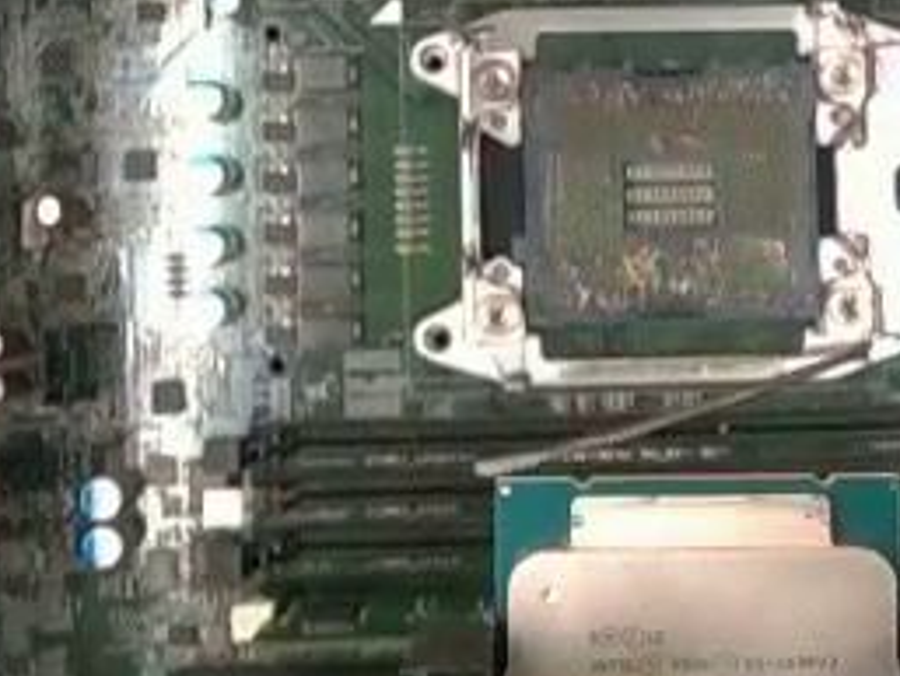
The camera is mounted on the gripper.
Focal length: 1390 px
I'm curious how wide the square metal-framed socket at (681, 215) is. Measure in mm.

86

depth of the motherboard
Measure in mm.

276

